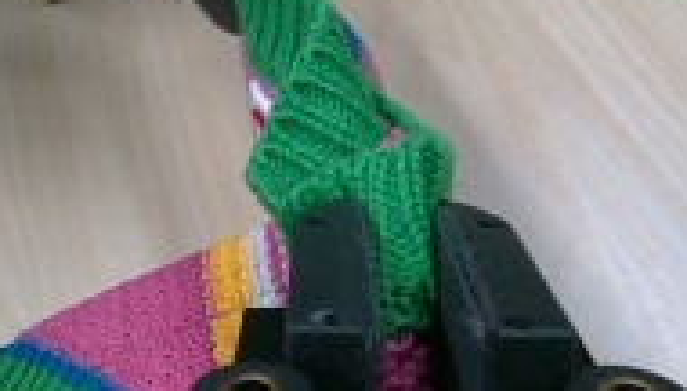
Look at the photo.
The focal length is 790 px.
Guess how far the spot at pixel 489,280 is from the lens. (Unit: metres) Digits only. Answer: 0.084
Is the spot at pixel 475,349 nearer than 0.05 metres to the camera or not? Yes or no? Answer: No.
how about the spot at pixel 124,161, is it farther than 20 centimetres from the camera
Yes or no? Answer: Yes.
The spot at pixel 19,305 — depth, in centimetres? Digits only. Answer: 26.9
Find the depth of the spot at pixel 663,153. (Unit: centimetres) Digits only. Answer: 25.6
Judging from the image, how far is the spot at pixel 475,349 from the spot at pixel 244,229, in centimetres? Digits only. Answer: 19.8
